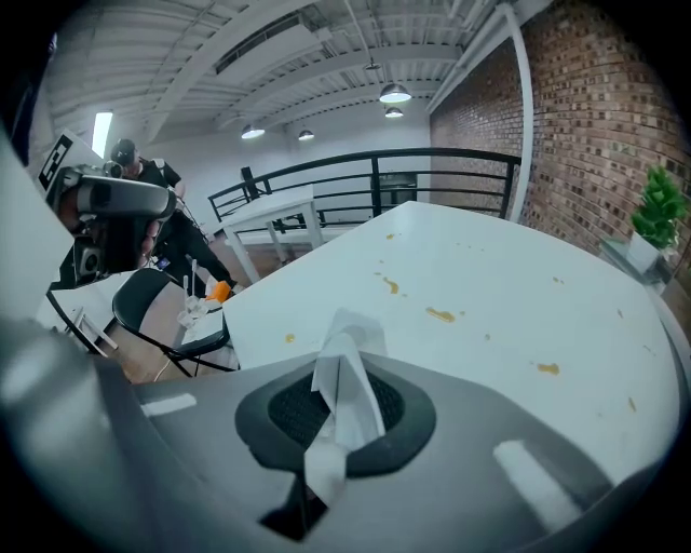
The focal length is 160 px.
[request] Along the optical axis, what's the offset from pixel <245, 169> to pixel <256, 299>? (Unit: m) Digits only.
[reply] -2.5
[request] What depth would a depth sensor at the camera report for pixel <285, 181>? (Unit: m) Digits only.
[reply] 5.4
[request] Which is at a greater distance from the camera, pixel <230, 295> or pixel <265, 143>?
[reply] pixel <265, 143>
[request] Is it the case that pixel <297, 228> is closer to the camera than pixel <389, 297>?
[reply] No.
